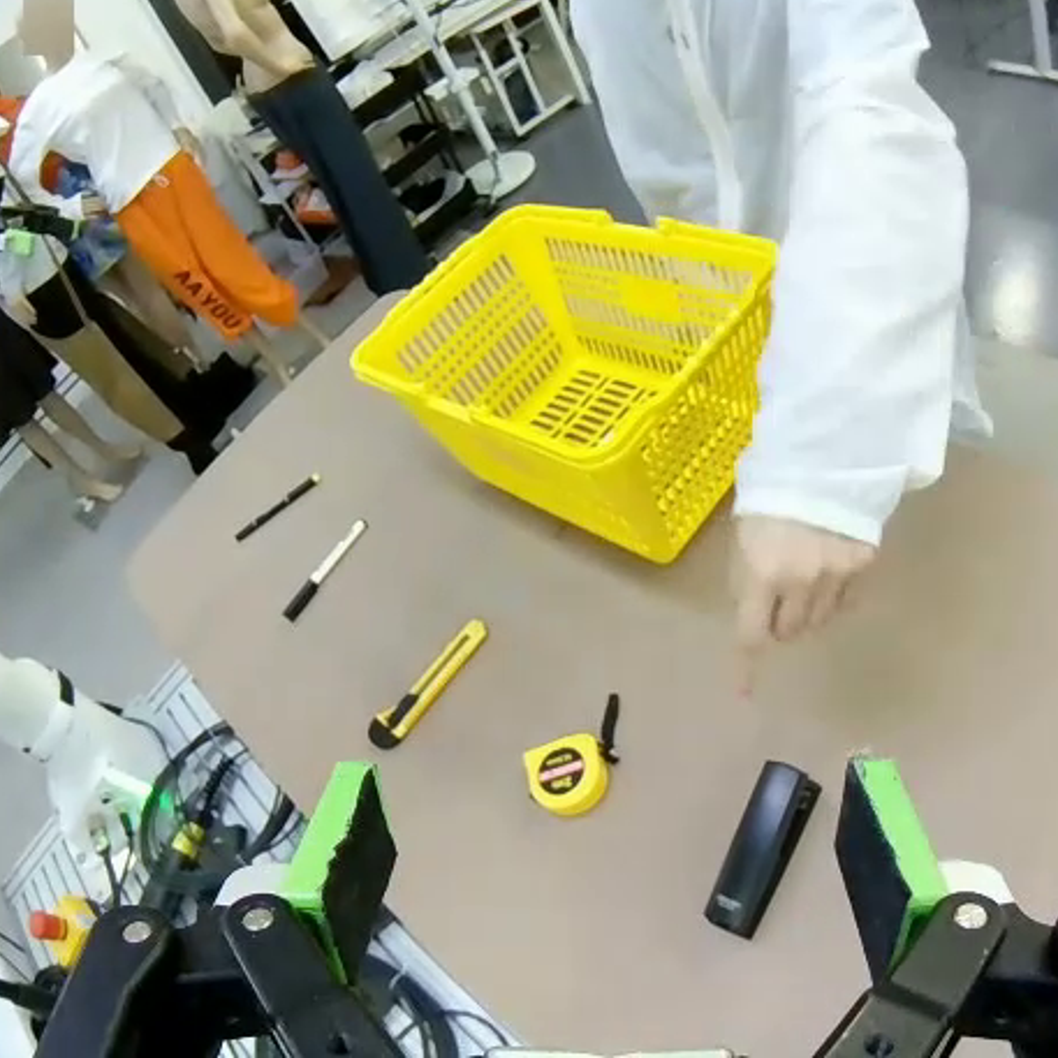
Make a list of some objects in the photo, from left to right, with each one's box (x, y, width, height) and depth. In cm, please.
yellow plastic basket: [352, 206, 424, 357]; 91.4 cm
yellow utility knife: [368, 620, 120, 130]; 71.2 cm
yellow tape measure: [523, 695, 97, 122]; 61.3 cm
black stapler: [704, 762, 118, 176]; 52.2 cm

